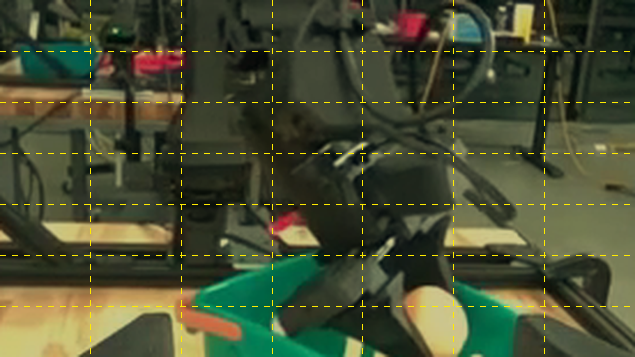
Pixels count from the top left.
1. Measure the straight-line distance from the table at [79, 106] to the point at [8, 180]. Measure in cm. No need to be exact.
27 cm
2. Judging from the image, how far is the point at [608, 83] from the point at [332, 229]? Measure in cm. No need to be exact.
508 cm
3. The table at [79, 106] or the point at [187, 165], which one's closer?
The point at [187, 165]
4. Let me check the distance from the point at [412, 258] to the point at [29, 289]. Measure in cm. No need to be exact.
41 cm
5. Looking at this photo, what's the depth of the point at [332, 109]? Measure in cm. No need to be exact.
41 cm
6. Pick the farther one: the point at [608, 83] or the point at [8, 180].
The point at [608, 83]
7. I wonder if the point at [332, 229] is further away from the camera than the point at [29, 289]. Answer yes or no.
No
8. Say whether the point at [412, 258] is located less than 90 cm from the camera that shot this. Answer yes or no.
Yes
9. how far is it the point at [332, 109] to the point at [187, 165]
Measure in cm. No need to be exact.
32 cm
